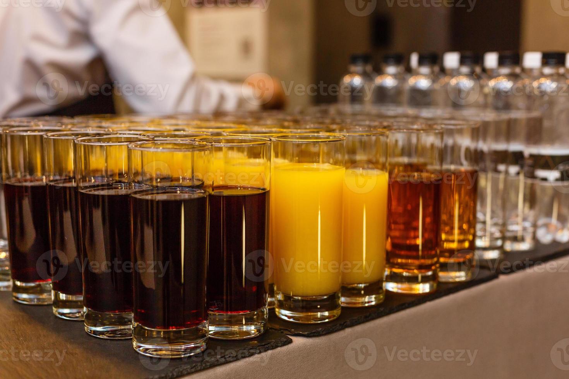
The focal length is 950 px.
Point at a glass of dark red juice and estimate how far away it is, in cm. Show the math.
Location: (169, 246)
Edge pixels: (169, 355), (171, 139)
Span in pixels = √((171 − 169)² + (355 − 139)²) = 216 px
Physical span ≈ 15.5 cm
Depth = focal length × physical span ÷ span in pixels = 950 × 15.5 ÷ 216 = 68.2 cm
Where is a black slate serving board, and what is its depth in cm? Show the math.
Location: (377, 310)
Edge pixels: (272, 327), (497, 276)
Span in pixels = √((497 − 272)² + (327 − 276)²) = 231 px
Physical span ≈ 19.1 cm
Depth = focal length × physical span ÷ span in pixels = 950 × 19.1 ÷ 231 = 78.5 cm
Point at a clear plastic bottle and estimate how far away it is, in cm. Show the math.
Location: (508, 84)
Edge pixels: (507, 51), (508, 110)
Span in pixels = √((508 − 507)² + (110 − 51)²) = 59 px
Physical span ≈ 7.0 cm
Depth = focal length × physical span ÷ span in pixels = 950 × 7.0 ÷ 59 = 112.7 cm
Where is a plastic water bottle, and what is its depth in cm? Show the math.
Location: (468, 83)
Edge pixels: (467, 106), (470, 52)
Span in pixels = √((470 − 467)² + (106 − 52)²) = 54 px
Physical span ≈ 7.1 cm
Depth = focal length × physical span ÷ span in pixels = 950 × 7.1 ÷ 54 = 124.9 cm
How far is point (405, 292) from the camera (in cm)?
83.1
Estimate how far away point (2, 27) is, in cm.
145.6
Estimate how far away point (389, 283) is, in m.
0.837
